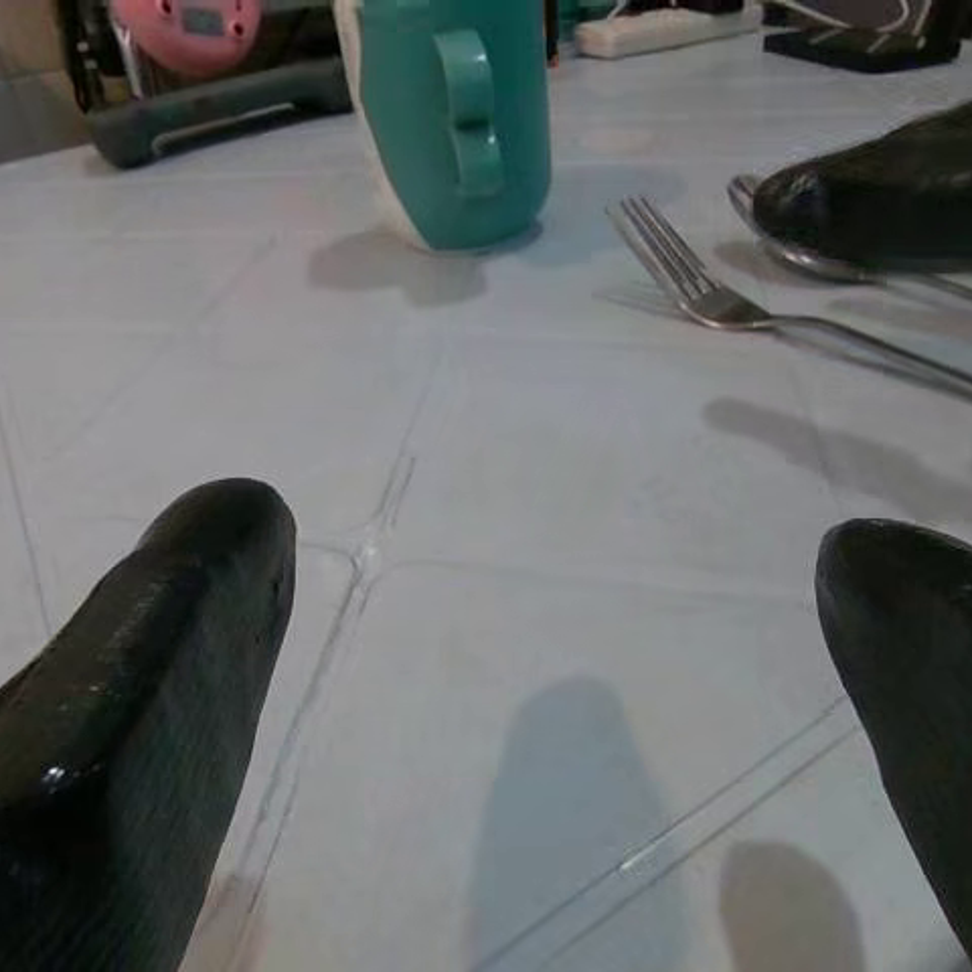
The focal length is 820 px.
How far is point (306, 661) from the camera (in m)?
0.165
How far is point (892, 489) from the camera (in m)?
0.190
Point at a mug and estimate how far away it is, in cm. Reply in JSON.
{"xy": [446, 114], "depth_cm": 28.2}
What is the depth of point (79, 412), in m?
0.263
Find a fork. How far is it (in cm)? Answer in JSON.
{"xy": [819, 322], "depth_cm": 25.5}
